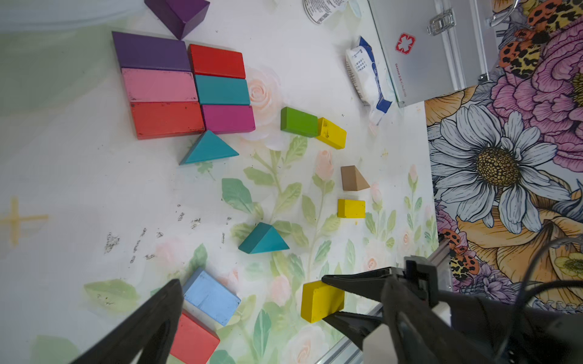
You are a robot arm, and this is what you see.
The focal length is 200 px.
the purple rectangle located at 142,52 grasp width = 30 millimetres
width across the magenta rectangle located at 227,119 = 31 millimetres
the magenta rectangle located at 227,119 ↔ the teal triangle located at 209,148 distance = 46 millimetres
the magenta rectangle located at 227,119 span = 58 millimetres
